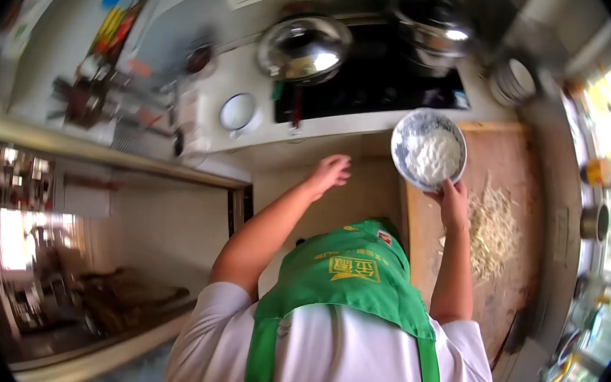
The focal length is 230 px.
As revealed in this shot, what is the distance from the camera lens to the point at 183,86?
2.934 ft

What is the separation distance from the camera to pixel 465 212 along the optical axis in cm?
39.6

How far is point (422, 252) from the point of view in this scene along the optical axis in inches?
25.22

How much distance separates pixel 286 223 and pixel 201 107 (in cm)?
72.9

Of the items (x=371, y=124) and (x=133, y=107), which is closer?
(x=133, y=107)

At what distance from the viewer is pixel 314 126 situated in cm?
71.2

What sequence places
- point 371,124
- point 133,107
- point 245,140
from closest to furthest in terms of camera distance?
point 133,107 < point 371,124 < point 245,140

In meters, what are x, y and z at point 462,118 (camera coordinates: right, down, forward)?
(0.563, -0.258, 0.645)

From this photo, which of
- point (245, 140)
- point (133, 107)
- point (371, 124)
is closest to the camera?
point (133, 107)

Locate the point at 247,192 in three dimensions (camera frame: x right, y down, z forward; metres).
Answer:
(-0.430, 0.011, 1.645)

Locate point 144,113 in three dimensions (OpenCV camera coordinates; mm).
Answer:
(-504, -239, 553)

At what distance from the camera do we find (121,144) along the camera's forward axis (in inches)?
31.90

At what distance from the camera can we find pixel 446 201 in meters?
0.421

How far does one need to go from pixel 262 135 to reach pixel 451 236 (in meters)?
0.668

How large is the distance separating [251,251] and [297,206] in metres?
0.141

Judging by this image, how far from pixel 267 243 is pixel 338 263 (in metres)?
0.134

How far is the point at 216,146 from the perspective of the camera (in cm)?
82.5

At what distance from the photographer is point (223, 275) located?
1.171 feet

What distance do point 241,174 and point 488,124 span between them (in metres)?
1.637

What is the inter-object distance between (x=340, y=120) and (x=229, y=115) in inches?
16.51

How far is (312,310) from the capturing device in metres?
0.249

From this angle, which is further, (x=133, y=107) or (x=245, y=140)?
(x=245, y=140)
